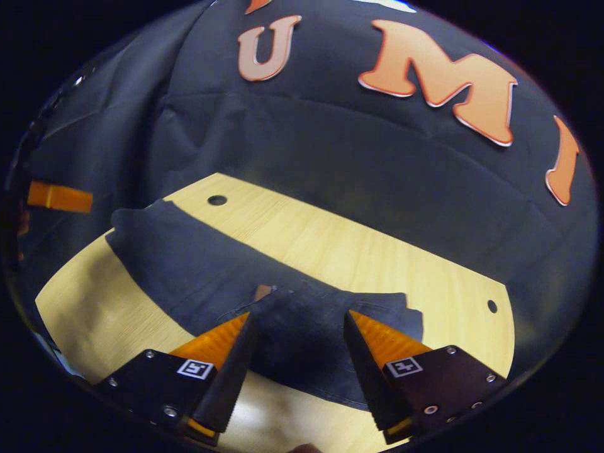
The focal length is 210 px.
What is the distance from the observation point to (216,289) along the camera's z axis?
0.935 feet

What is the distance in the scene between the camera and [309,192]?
20.88 inches

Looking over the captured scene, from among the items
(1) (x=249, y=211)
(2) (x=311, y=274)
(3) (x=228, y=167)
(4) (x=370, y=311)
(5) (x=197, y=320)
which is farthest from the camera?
(3) (x=228, y=167)

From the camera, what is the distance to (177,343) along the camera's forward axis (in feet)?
0.63

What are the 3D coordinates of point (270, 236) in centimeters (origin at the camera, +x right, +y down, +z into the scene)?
(-6.7, 2.5, 41.8)

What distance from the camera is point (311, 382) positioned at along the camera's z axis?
0.597 ft

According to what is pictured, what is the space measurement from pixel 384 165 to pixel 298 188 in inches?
9.32

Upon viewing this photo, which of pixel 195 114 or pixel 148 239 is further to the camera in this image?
pixel 195 114

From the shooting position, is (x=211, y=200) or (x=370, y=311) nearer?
(x=370, y=311)

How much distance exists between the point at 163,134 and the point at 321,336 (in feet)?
3.02

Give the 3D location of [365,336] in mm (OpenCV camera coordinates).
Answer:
(41, 79, 106)

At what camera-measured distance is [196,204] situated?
466 mm

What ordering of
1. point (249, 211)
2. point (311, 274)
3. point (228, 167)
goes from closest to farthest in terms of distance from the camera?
1. point (311, 274)
2. point (249, 211)
3. point (228, 167)

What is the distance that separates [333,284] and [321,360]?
0.16 m

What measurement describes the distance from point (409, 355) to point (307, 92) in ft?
1.66

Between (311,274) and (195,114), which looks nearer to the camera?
(311,274)

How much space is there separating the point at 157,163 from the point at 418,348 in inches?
40.22

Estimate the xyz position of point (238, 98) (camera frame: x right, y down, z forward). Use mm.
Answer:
(-168, -398, 427)

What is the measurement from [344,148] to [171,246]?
43.3 centimetres

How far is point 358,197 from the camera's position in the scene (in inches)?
18.86

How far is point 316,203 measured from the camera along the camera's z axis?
0.54m

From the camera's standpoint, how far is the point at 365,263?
403 millimetres

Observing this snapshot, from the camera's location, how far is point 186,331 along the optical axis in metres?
0.21
